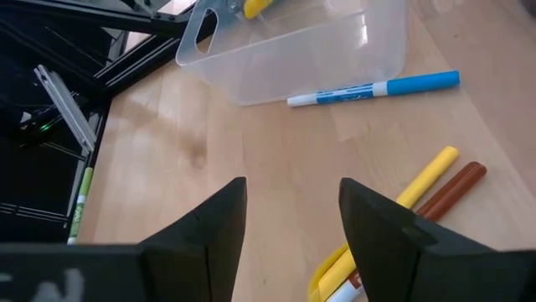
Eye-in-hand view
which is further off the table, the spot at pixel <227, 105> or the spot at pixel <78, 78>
The spot at pixel <78, 78>

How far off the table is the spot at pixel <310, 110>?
Approximately 0 millimeters

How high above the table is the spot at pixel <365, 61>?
Approximately 28 millimeters

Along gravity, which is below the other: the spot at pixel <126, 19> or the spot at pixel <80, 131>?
The spot at pixel <80, 131>

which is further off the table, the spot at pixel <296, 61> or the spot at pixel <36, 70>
The spot at pixel <36, 70>

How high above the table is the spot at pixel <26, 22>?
Approximately 152 millimeters

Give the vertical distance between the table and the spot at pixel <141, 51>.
Approximately 20 millimeters

